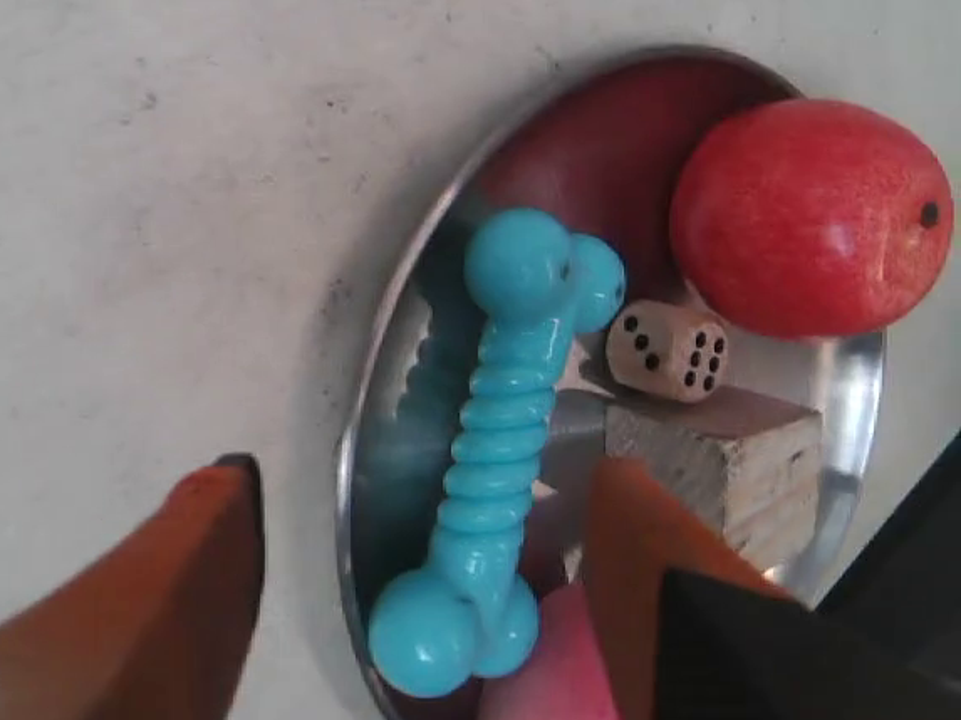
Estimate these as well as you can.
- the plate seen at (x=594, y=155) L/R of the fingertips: Right
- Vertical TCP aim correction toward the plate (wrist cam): Up
